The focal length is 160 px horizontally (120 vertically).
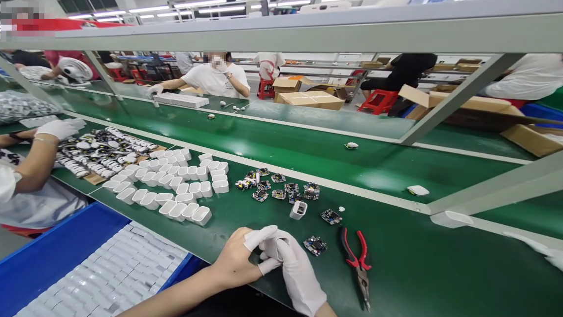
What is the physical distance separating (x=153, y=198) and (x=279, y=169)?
1.278ft

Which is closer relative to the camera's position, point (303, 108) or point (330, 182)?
point (330, 182)

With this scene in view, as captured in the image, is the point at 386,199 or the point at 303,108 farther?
the point at 303,108

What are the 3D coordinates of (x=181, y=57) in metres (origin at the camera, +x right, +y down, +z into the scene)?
(-1.853, -2.505, 2.632)

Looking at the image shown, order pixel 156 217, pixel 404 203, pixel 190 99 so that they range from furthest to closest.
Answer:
pixel 190 99
pixel 404 203
pixel 156 217

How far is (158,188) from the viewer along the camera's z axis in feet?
1.34

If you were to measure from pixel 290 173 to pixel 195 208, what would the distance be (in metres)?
0.32

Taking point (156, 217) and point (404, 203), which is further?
point (404, 203)

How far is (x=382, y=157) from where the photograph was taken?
742mm

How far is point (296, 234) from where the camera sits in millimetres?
370

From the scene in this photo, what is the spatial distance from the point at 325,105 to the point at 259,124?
0.84m

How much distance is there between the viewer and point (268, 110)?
1.03 meters

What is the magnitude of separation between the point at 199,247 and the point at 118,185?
0.32 metres

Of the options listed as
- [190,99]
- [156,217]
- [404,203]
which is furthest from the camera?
[190,99]

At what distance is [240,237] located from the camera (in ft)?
0.82

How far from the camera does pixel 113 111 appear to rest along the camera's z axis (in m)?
1.52

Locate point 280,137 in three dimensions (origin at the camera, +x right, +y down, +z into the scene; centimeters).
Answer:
(-1.0, -14.0, 82.1)

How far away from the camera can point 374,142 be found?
0.84 m

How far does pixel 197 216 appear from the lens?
31.7 cm

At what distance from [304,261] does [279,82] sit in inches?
119.06

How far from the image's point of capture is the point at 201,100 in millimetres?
986

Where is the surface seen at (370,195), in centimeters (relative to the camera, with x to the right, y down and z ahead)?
(24.9, 14.3, 52.6)

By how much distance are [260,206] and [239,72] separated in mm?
1218
